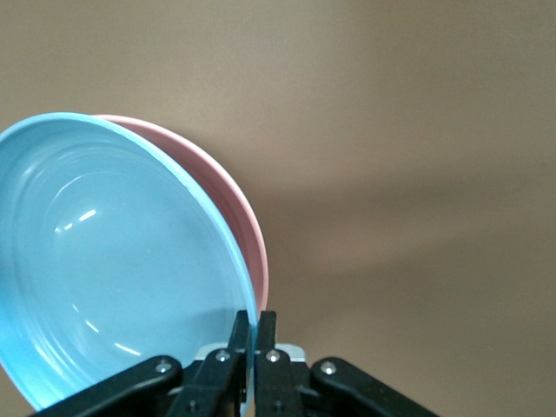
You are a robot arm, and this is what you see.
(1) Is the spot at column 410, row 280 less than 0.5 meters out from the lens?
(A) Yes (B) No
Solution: A
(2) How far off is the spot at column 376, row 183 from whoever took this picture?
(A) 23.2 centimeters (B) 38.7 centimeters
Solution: A
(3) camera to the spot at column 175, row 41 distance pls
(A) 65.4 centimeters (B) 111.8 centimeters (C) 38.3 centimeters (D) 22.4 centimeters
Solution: D
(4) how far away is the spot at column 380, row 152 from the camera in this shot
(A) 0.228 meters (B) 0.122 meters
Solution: A
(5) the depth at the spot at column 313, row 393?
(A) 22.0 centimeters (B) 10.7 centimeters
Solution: B
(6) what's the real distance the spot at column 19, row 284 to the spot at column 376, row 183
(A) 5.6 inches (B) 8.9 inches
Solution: B
